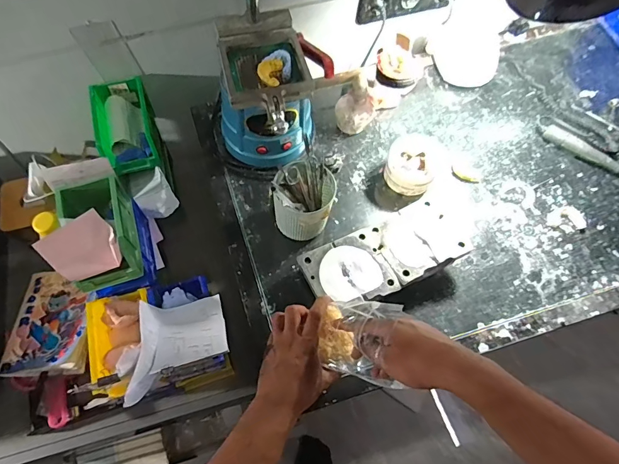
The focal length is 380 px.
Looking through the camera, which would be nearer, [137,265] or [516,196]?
[137,265]

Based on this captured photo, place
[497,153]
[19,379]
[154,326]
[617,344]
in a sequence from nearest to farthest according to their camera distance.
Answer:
[154,326]
[19,379]
[497,153]
[617,344]

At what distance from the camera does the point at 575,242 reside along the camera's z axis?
0.700 m

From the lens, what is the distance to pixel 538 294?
0.657 metres

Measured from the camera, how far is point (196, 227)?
0.848 meters

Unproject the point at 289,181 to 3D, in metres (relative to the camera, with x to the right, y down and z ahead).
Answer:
(-0.034, -0.078, 0.605)

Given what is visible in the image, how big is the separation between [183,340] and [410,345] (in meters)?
0.340

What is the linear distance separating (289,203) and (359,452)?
94.5 centimetres

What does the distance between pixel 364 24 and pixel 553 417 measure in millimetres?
756

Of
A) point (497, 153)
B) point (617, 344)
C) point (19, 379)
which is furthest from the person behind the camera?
point (617, 344)

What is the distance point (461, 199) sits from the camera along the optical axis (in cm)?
71.5

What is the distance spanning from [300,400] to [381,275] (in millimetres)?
235

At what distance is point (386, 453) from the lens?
1193mm

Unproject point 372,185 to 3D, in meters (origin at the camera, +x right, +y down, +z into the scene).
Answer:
(0.114, -0.086, 0.735)

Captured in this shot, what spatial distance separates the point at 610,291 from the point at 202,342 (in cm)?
65.5

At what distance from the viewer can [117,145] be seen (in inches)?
28.30

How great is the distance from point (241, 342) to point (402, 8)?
2.509 feet

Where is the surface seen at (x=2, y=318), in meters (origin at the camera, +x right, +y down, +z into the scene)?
(-0.666, 0.188, 0.760)

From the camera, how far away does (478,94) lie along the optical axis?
0.850m

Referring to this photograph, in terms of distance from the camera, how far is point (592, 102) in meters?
0.843

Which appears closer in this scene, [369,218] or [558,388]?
[369,218]

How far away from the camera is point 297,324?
0.518m

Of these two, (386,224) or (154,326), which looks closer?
(154,326)
